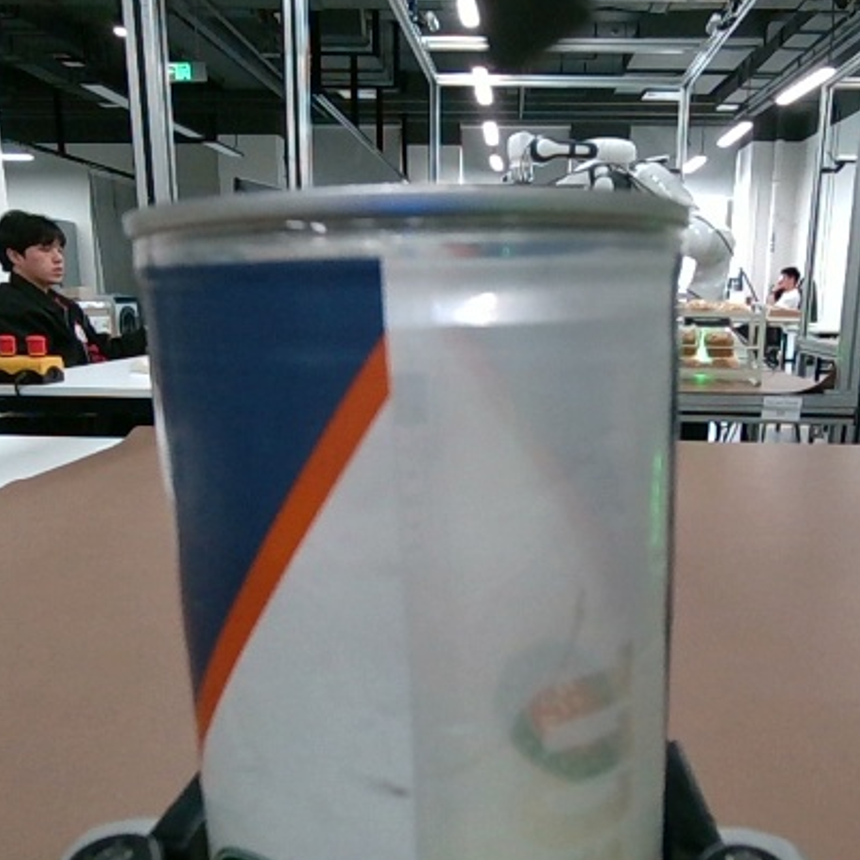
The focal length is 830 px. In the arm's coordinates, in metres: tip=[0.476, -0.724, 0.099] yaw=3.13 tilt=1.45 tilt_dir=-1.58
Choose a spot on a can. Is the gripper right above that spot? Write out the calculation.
Can: at (416, 381)
Spot straight below the gripper: below the image
Gap right in the image ~ 0.002 m
Gap up in the image ~ -0.064 m (measured parallel to the ground, though from here the point appears above the landing spot)
Image right, in the arm's axes = (cos(yaw), sin(yaw)) = (cos(3.13), sin(3.13)) = (-1.000, 0.012)
Image up, in the arm's axes = (-sin(yaw), cos(yaw)) = (-0.012, -1.000)
Move = gap right * image right + gap up * image up = 0.002 * (-1.000, 0.012) + (-0.064) * (-0.012, -1.000) = (-0.001, 0.064) m
Target = tip + move = (0.476, -0.724) + (-0.001, 0.064) = (0.475, -0.660) m
Distance to move = sqrt((-0.001)**2 + 0.064**2) = 0.064 m
Lined up (within 0.02 m)? 0.064 >= 0.02, so no
